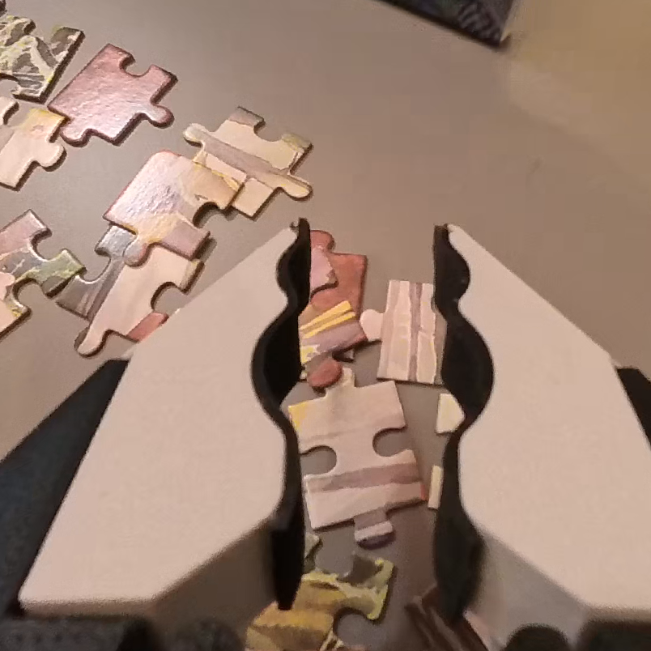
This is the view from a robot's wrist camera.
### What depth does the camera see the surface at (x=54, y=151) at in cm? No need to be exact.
Somewhere near 23 centimetres.

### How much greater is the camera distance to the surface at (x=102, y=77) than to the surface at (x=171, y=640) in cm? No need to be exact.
Approximately 17 centimetres.

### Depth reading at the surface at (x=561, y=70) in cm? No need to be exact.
The camera is 22 centimetres from the surface at (x=561, y=70).

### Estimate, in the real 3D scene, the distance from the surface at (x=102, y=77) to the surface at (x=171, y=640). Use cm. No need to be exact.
About 22 centimetres.

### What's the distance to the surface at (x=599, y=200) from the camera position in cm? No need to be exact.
Around 20 centimetres.

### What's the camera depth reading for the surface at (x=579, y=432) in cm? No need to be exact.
The depth is 8 centimetres.

